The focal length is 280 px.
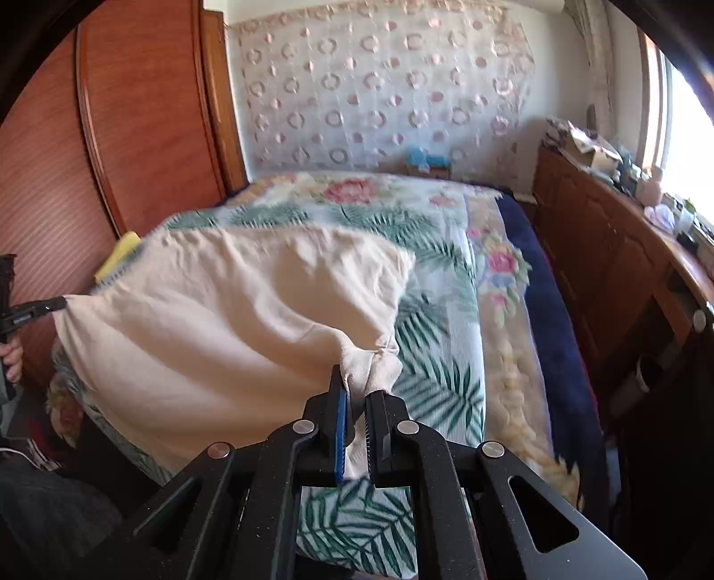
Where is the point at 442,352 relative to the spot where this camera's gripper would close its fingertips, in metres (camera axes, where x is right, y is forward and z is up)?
(0.090, 0.143, -0.013)

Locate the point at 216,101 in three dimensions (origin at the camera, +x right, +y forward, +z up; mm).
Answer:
(-749, 1048, 1102)

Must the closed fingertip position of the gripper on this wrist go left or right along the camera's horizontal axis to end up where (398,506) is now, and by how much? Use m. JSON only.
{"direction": "right", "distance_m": 0.031}

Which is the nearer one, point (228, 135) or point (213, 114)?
point (213, 114)

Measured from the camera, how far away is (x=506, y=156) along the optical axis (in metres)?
1.629

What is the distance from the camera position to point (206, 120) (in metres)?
1.048

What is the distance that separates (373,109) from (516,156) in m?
1.136

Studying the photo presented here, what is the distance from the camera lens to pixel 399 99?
5.195 feet

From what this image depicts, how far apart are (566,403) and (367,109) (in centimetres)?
212.2

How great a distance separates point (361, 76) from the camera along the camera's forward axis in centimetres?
149.7

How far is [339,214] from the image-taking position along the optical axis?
52.5cm

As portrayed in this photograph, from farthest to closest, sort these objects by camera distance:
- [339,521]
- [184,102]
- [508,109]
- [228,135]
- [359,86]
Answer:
[228,135]
[359,86]
[508,109]
[184,102]
[339,521]

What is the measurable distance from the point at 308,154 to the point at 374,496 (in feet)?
7.766

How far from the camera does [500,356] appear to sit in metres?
0.601

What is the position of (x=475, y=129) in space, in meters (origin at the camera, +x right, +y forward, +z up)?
(0.881, 1.573, 1.284)

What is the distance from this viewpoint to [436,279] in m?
0.361

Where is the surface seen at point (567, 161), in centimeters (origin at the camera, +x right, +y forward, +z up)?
(128.3, 111.2, 86.1)

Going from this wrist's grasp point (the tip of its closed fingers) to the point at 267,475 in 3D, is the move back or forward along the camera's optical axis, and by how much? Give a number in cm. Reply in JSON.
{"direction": "back", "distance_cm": 7.3}

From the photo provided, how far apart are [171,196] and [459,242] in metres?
1.248

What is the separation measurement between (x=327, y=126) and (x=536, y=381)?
7.038ft

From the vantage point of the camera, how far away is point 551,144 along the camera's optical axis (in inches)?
52.08

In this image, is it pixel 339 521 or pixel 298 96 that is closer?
pixel 339 521

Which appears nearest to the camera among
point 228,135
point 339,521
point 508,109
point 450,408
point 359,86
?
point 339,521

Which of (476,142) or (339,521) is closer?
(339,521)

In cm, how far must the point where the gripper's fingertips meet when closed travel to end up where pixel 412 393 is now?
13.1

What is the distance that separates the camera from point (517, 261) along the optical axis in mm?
855
